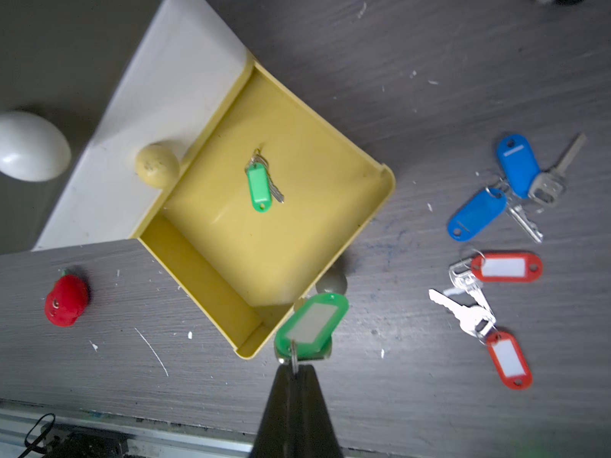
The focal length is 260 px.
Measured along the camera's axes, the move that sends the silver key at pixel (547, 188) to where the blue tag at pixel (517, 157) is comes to 2.0 cm to the left, 2.2 cm up and 0.3 cm forward.
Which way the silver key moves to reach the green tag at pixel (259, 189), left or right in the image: left.
